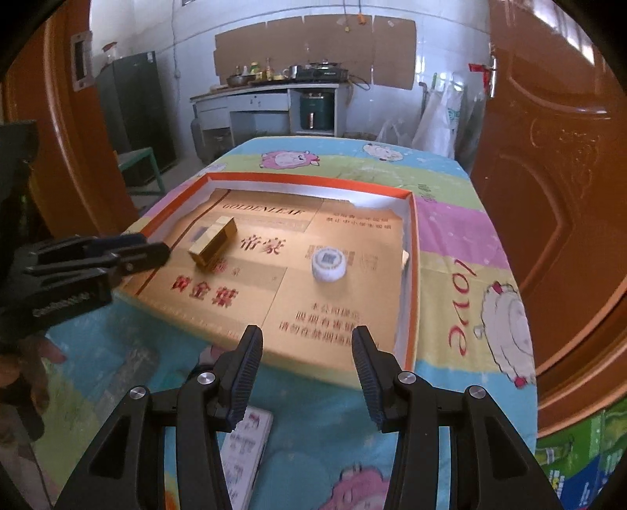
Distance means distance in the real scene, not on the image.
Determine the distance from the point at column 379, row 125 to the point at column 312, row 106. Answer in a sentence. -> They're about 59 cm apart.
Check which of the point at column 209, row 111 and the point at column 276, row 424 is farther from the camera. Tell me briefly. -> Farther: the point at column 209, row 111
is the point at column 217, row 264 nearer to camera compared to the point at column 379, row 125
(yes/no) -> Yes.
